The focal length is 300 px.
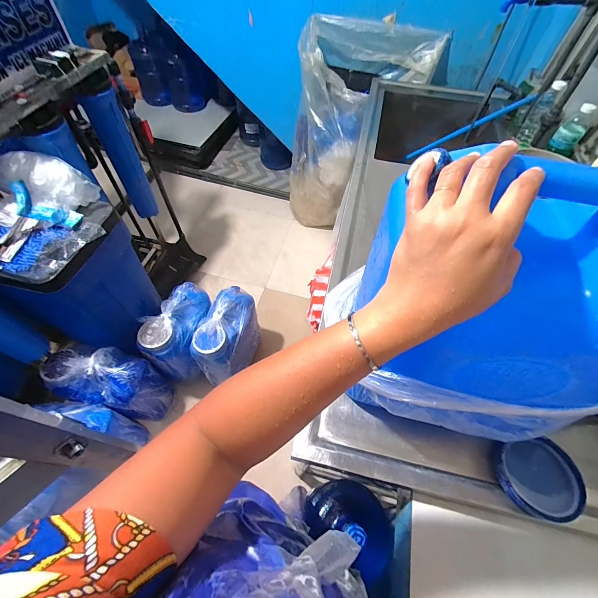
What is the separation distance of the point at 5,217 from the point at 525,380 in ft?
4.058

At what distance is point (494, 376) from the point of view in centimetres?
32.4

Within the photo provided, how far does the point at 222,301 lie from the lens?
118.4 centimetres

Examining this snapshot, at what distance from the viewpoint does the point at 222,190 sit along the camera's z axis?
2.138 meters

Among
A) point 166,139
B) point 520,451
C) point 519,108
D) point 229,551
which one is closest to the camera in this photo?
point 229,551

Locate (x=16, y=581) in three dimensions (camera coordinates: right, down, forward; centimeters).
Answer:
(-14.7, 14.7, 15.7)

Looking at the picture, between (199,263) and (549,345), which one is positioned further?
(199,263)

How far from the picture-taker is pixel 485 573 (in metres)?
0.442

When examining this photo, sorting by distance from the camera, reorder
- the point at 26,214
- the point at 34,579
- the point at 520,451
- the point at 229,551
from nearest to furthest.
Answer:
the point at 34,579
the point at 229,551
the point at 520,451
the point at 26,214

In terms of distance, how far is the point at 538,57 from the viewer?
1.070 metres

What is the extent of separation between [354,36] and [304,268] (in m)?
1.105

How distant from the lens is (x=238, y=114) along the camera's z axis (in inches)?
92.64

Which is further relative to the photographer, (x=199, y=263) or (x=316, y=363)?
(x=199, y=263)

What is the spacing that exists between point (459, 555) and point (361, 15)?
1.873 metres

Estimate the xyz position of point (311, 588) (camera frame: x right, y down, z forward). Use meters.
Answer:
(0.009, 0.210, 0.219)

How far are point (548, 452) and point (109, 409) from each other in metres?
1.228

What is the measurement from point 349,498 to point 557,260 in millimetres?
914

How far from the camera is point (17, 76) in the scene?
33.86 inches

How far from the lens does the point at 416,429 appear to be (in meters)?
0.525

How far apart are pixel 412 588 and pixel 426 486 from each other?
0.137 m

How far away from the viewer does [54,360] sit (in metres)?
1.057

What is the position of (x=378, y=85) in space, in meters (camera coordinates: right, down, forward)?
(0.327, -0.874, 1.236)
